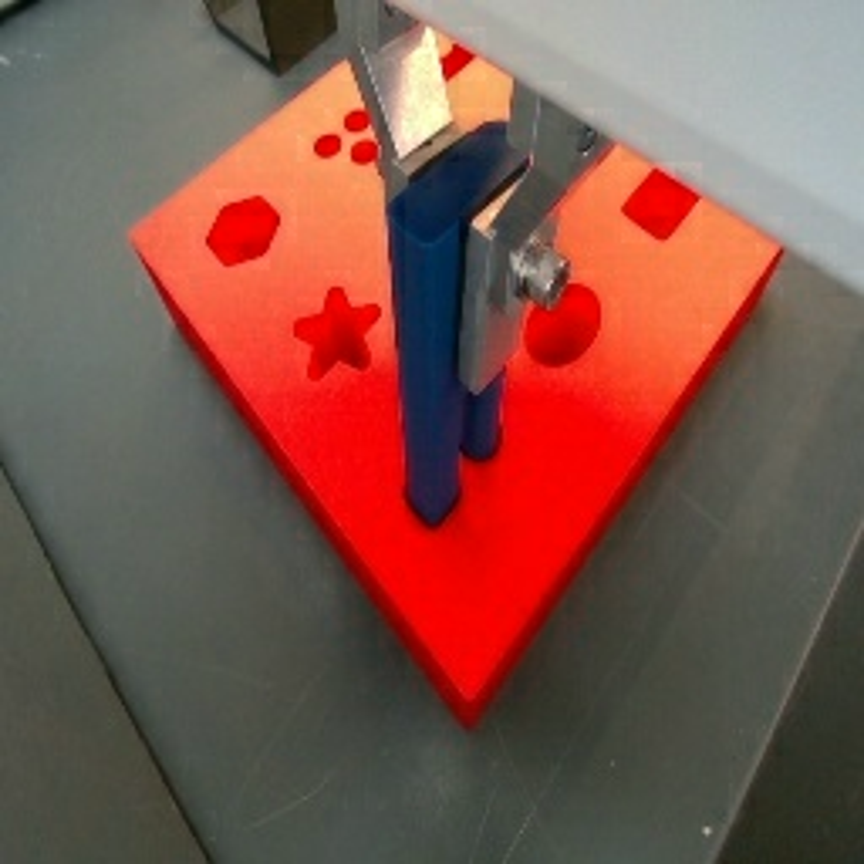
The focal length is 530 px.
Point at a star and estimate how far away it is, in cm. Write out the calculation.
Location: (332, 329)
Opposite edges: (299, 340), (375, 322)
Size in pixels = √((375 − 299)² + (340 − 322)²) = 78 px
True size ≈ 3.2 cm
Depth = focal length × true size / size in pixels = 530 × 3.2 / 78 = 21.7 cm
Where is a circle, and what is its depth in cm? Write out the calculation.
Location: (558, 322)
Opposite edges: (527, 354), (599, 303)
Size in pixels = √((599 − 527)² + (354 − 303)²) = 88 px
True size ≈ 3.6 cm
Depth = focal length × true size / size in pixels = 530 × 3.6 / 88 = 21.7 cm
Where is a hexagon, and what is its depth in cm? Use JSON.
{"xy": [244, 231], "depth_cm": 26.3}
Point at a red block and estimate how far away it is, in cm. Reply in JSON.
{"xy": [541, 507], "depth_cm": 18.7}
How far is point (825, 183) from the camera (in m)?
0.055
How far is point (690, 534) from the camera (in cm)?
23.0
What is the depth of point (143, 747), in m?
0.201
